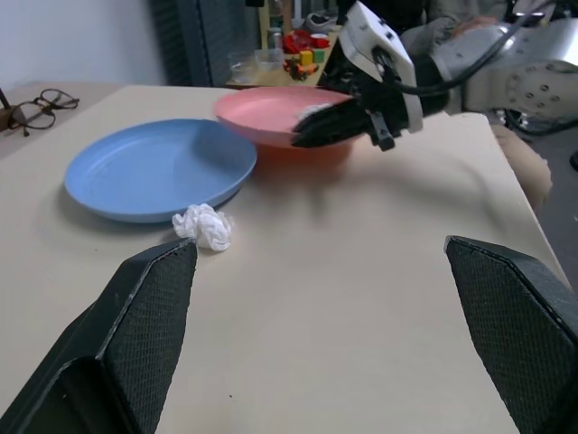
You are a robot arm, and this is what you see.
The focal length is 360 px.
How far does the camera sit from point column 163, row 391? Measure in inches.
3.0 inches or so.
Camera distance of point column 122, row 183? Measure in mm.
Depth: 366 millimetres.
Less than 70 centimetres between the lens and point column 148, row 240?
yes
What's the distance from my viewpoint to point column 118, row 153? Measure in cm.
41.3 centimetres.
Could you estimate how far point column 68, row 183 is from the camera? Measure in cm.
Looks like 33.6 centimetres.
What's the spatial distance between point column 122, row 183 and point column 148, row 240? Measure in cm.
approx 9.5 centimetres
